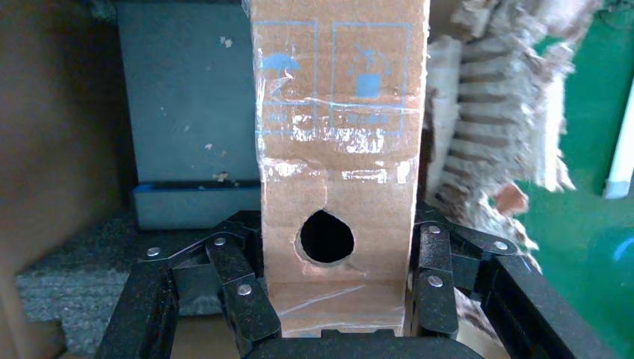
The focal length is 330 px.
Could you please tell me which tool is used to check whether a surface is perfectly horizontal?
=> A spirit level
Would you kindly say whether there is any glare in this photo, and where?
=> Yes, on the shiny clear tape.
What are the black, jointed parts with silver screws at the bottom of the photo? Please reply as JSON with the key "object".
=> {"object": "gripper fingers"}
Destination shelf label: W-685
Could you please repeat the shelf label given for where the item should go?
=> W-685
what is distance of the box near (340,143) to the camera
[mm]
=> 103 millimetres
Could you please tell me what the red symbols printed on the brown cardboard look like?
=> The symbols printed on the cardboard are blue, not red.
